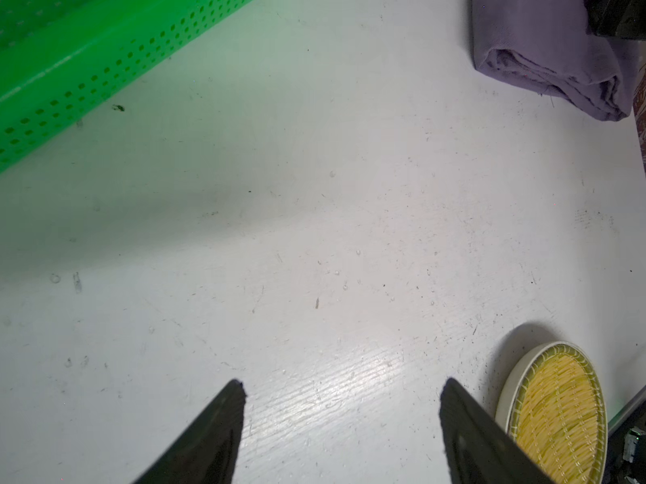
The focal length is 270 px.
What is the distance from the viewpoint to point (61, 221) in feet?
0.587

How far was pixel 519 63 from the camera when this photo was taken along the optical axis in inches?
13.00

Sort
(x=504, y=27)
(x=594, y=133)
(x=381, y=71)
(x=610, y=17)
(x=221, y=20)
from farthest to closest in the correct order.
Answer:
(x=594, y=133), (x=610, y=17), (x=504, y=27), (x=381, y=71), (x=221, y=20)

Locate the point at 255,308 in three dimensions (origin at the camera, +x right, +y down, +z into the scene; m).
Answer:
(-0.051, 0.048, 0.215)

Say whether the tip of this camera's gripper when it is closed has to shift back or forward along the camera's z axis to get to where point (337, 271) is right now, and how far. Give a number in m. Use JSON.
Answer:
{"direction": "forward", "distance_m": 0.145}

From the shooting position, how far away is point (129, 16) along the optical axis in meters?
0.111

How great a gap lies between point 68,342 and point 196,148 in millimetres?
139

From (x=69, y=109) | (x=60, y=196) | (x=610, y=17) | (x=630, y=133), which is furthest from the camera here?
(x=630, y=133)

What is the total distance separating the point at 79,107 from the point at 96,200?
0.170 feet

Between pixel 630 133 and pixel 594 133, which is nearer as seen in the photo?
pixel 594 133

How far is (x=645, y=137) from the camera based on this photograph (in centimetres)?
49.8

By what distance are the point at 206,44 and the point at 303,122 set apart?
0.288 ft

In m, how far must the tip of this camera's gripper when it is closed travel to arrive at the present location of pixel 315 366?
0.143

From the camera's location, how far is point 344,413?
23.6cm

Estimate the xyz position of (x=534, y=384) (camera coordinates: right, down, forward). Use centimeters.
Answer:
(23.9, 15.0, 29.4)

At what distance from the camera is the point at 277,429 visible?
0.216 m

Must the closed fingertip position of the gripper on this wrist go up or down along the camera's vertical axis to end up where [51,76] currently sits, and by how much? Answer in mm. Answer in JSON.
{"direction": "up", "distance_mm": 105}

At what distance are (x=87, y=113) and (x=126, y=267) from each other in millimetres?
97

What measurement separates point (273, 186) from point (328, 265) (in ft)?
0.254

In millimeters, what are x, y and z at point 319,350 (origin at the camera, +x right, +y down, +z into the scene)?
(-2, 85, 231)

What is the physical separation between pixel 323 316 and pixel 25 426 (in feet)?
0.611

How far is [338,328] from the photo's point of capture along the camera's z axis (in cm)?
23.8

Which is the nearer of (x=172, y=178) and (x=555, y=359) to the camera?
(x=172, y=178)

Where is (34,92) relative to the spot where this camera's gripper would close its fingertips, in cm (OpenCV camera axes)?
(-10.8, -9.9, 0.8)

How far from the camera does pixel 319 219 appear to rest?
237 mm

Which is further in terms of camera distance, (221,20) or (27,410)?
(221,20)

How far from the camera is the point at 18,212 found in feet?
0.565
